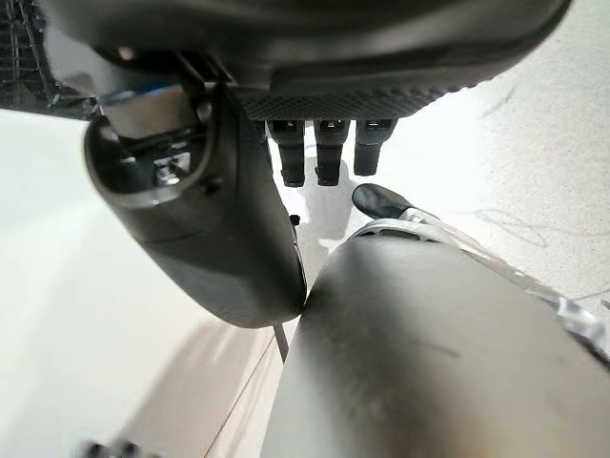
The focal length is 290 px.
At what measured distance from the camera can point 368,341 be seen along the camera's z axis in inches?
2.44

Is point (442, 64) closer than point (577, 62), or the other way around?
point (442, 64)

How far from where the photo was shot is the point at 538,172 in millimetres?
584

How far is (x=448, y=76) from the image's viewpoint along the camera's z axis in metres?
0.062

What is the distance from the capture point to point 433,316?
0.064 meters

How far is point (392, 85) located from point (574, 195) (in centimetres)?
72.3

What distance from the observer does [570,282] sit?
1.949 feet

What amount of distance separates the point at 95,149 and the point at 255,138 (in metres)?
0.031

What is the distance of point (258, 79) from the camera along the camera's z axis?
0.058 m

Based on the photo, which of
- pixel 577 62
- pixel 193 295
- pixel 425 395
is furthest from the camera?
pixel 577 62

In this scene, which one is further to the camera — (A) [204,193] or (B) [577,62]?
(B) [577,62]

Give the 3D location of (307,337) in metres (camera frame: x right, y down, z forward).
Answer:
(0.001, 0.026, 0.076)

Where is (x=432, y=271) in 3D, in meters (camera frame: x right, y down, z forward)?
(0.036, 0.010, 0.082)

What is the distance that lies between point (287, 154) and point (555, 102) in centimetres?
67.0

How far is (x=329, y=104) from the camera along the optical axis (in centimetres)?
7.9

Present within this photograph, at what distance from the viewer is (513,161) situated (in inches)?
23.43

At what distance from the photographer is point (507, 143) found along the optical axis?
59.4 centimetres

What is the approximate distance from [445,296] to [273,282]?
0.141ft

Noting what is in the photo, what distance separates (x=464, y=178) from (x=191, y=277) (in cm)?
68.8

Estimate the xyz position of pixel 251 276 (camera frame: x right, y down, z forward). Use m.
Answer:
(-0.013, 0.009, 0.069)

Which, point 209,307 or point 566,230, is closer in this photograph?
point 209,307

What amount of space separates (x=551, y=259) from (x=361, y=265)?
28.10 inches

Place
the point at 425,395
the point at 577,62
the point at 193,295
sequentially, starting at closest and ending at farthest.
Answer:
the point at 425,395
the point at 193,295
the point at 577,62
